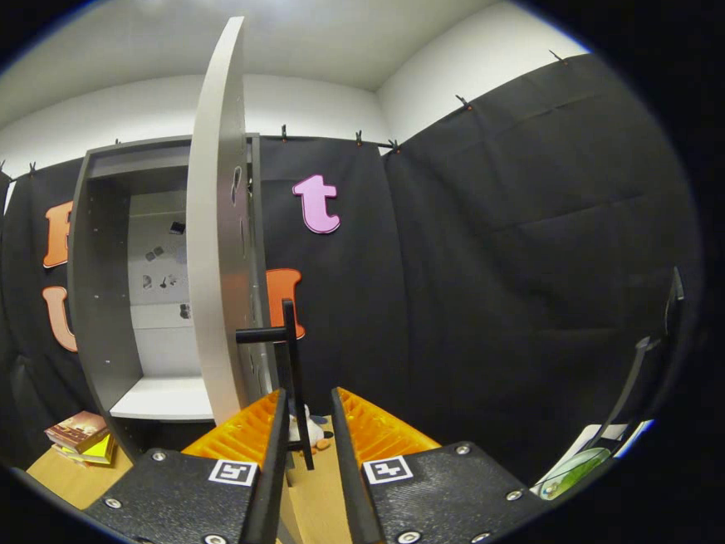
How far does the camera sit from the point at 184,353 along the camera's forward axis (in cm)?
58.3

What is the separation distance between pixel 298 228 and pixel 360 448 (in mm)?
972

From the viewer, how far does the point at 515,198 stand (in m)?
0.715

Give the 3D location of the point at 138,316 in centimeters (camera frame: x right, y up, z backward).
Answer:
(-58.6, -13.7, -53.3)

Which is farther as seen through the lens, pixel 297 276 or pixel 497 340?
pixel 297 276

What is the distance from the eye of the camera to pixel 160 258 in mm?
591

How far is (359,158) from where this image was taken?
111.3cm

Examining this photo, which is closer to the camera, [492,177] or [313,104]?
[492,177]

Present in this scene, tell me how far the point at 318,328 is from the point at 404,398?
53.5 centimetres

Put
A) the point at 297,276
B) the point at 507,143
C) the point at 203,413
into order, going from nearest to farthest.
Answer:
the point at 203,413
the point at 507,143
the point at 297,276

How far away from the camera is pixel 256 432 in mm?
88

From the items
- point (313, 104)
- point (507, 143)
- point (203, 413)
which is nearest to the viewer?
point (203, 413)

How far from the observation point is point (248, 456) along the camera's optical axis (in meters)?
0.070

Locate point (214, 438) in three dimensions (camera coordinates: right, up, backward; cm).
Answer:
(-5.4, -7.6, -7.6)

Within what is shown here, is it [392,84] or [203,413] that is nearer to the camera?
[203,413]

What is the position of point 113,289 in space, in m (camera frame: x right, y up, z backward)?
(-0.563, -0.043, -0.429)

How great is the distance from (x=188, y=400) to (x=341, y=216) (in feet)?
2.924

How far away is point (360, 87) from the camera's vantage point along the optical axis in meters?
1.488

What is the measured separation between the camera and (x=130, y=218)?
1.801ft

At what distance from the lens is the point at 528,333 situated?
0.703 m

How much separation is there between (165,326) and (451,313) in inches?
36.76

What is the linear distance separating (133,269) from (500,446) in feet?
4.486

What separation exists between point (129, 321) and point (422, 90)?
1776 millimetres
